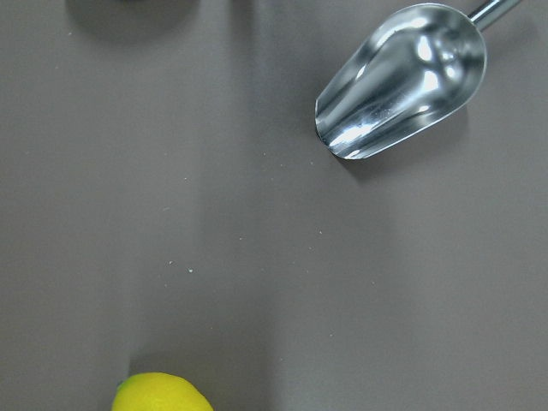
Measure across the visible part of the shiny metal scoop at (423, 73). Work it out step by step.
Actual size ≈ 9.4 cm
Opposite edges: (378, 28), (458, 108)
Size in pixels = √((458 - 378)² + (108 - 28)²) = 113 px
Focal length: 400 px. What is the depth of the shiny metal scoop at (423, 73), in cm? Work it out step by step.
Depth = focal length × actual size / size in pixels = 400 × 9.4 / 113 = 33.3 cm
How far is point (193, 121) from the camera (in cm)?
36.5
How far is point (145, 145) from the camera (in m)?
0.36
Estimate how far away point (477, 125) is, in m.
0.35
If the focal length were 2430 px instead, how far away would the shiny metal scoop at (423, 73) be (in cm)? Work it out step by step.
Depth = focal length × actual size / size in pixels = 2430 × 9.4 / 113 = 202.1 cm
